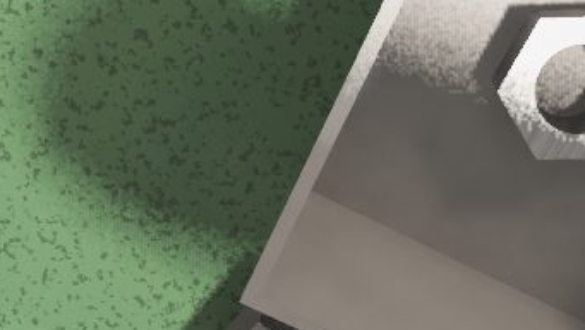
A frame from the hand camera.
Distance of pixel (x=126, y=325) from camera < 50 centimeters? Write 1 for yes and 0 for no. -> 1
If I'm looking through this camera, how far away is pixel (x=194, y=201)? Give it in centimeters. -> 25 centimeters
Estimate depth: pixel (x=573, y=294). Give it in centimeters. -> 23 centimeters
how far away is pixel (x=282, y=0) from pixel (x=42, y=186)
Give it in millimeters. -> 100 millimeters
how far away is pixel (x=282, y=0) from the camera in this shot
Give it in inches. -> 9 inches
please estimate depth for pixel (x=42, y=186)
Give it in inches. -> 10 inches
